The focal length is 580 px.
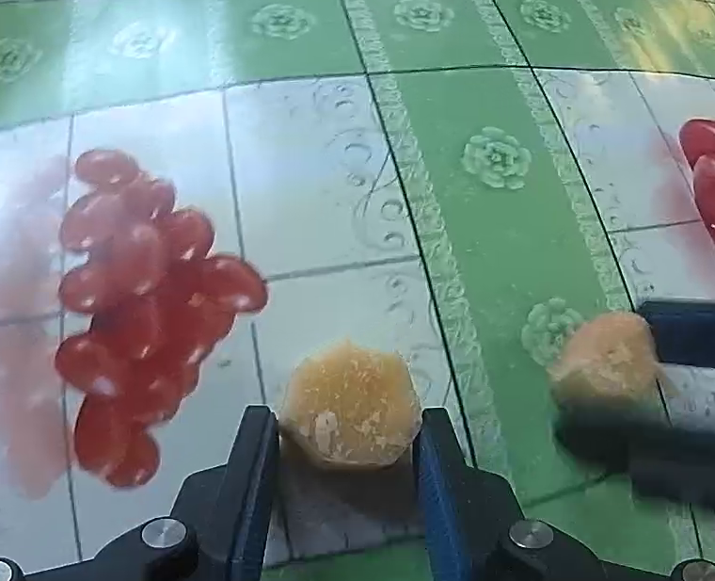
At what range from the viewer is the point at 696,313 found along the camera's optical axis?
13.1 cm

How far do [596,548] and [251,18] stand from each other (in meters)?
0.20

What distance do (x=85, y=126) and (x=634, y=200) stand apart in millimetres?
177

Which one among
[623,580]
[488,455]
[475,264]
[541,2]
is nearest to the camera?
[623,580]

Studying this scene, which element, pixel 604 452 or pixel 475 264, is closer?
pixel 604 452

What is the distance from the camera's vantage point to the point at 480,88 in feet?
0.61

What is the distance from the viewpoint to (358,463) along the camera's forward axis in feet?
0.37

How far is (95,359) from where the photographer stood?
0.13 meters

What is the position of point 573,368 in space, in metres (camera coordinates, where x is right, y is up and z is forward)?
(0.052, -0.019, 0.132)

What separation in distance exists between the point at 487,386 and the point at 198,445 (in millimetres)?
72

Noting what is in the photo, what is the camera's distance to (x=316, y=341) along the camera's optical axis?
14.2 cm

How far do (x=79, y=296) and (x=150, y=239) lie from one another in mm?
24

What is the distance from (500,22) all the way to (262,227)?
0.13m

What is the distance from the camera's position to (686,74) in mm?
211

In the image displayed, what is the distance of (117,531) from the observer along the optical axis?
11.7cm

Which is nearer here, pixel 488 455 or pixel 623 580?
pixel 623 580

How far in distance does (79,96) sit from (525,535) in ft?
0.56

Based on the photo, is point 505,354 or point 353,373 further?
point 505,354

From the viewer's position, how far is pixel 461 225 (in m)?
0.16

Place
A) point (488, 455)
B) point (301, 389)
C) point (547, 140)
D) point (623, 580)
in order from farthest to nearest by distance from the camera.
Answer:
point (547, 140), point (488, 455), point (301, 389), point (623, 580)

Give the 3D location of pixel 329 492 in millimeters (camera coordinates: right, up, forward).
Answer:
(-6, -46, 127)

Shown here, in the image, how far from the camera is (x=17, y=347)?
13.1 cm

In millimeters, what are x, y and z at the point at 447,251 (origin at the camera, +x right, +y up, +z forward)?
(24, 11, 157)
